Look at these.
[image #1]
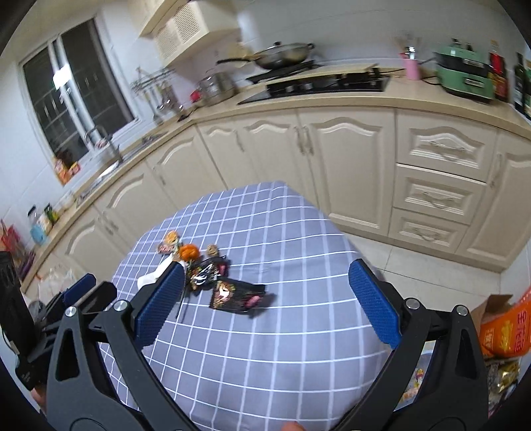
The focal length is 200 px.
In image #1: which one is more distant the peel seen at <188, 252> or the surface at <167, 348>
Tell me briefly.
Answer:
My answer is the peel seen at <188, 252>.
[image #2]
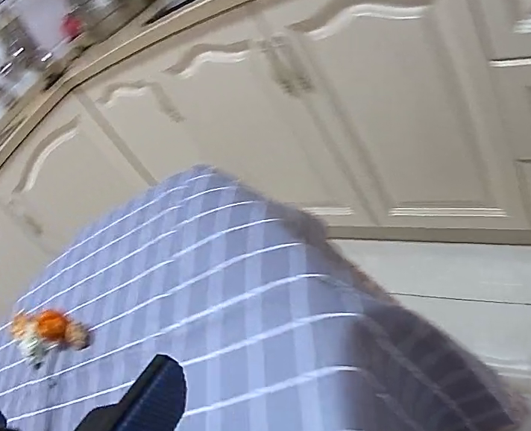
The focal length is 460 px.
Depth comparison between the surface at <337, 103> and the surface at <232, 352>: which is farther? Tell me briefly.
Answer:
The surface at <337, 103> is farther.
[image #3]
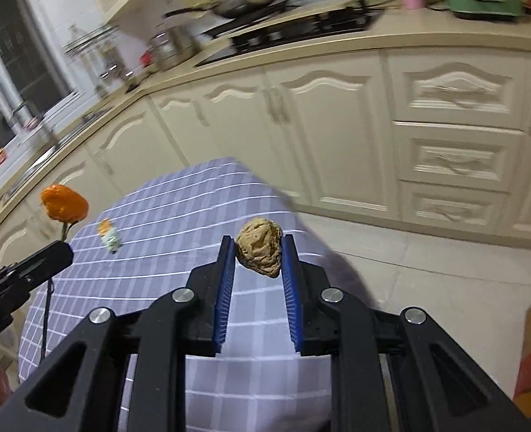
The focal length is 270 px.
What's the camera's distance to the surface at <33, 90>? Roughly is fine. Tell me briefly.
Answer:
120 cm.
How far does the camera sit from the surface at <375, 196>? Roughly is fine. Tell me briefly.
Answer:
Maybe 97 cm.
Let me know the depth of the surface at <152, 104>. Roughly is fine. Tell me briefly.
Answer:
I'd estimate 131 cm.
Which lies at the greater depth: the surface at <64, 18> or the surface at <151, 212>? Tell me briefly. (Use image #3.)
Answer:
The surface at <64, 18> is the more distant one.
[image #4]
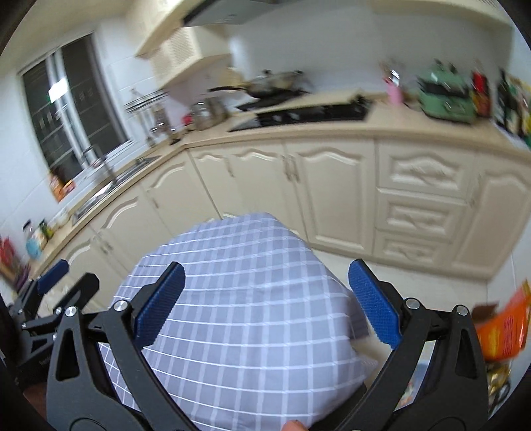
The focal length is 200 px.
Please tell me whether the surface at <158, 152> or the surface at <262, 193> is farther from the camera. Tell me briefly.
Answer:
The surface at <158, 152>, I'd say.
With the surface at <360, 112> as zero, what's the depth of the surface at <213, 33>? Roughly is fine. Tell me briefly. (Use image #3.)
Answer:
The surface at <213, 33> is farther by 20 cm.
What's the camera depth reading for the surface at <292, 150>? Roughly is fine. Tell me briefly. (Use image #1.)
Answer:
It's 95 cm away.
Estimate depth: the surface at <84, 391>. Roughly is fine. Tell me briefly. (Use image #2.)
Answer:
35 cm or so.
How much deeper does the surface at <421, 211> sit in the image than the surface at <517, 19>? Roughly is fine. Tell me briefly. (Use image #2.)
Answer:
Close to 48 cm.
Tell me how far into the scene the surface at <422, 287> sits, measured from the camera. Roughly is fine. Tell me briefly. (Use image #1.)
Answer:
It's about 72 cm away.
